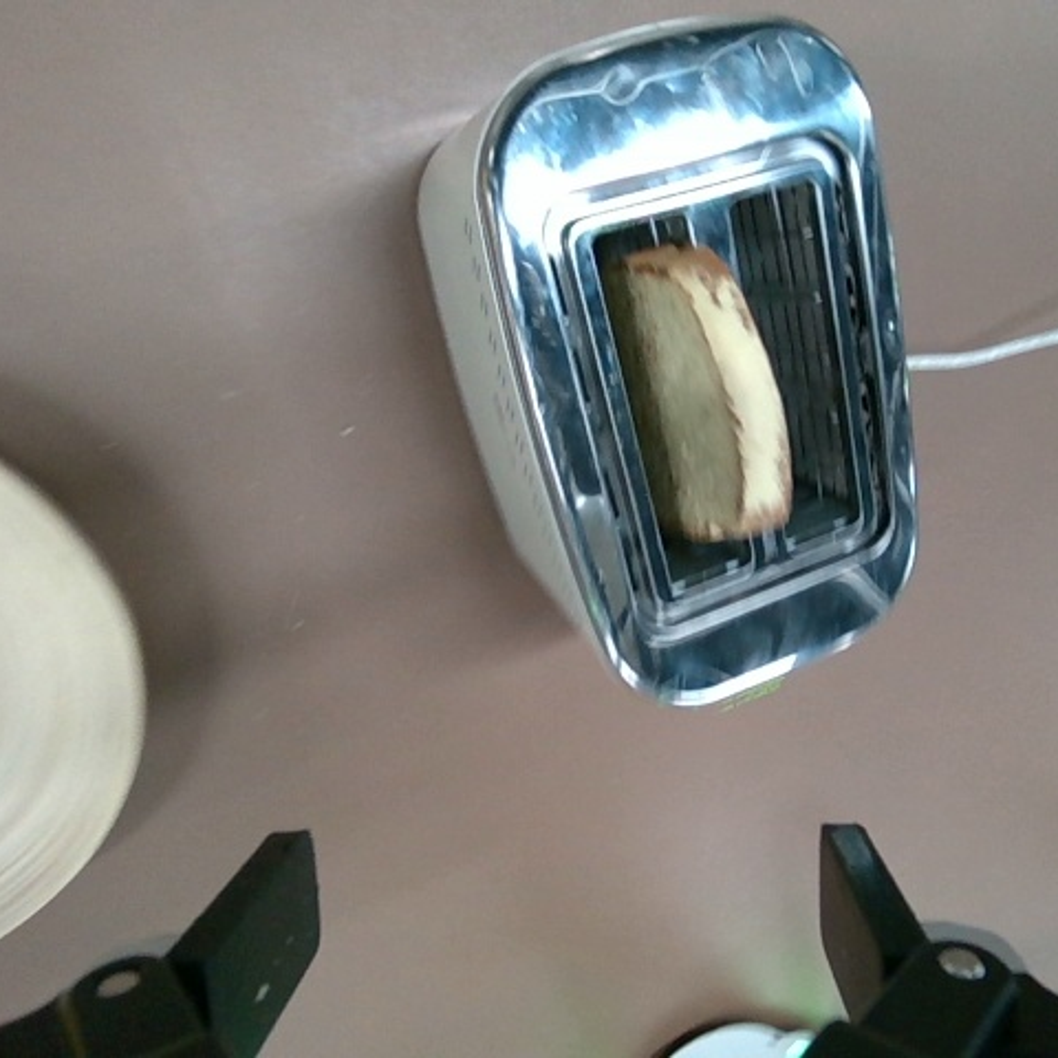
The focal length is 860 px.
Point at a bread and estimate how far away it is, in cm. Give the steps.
Pixel: (702, 391)
Opposite edges: (670, 248), (736, 538)
Size in pixels = √((736 − 670)² + (538 − 248)²) = 297 px
Actual size ≈ 10.1 cm
Depth = focal length × actual size ÷ size in pixels = 860 × 10.1 ÷ 297 = 29.2 cm
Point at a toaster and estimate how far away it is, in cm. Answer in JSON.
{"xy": [717, 133], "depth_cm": 28.2}
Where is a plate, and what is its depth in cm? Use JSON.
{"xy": [31, 695], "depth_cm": 40.5}
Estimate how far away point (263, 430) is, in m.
0.43
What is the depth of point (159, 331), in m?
0.40
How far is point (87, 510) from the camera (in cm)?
41.3
